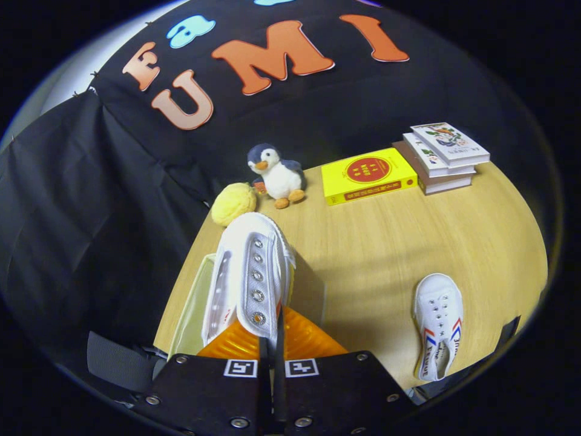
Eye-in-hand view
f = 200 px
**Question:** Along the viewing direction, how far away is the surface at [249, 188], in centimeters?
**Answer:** The surface at [249, 188] sits about 68.0 cm away.

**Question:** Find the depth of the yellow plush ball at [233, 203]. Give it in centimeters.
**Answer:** I'd say 61.8 cm.

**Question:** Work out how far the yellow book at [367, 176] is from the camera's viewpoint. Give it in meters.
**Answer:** 0.524 m from the camera.

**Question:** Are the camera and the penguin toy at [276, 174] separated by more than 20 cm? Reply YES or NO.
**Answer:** YES

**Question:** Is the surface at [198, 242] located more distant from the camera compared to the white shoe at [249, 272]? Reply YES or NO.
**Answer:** YES

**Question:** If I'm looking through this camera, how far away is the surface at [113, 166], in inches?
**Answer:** Depth: 29.2 in.

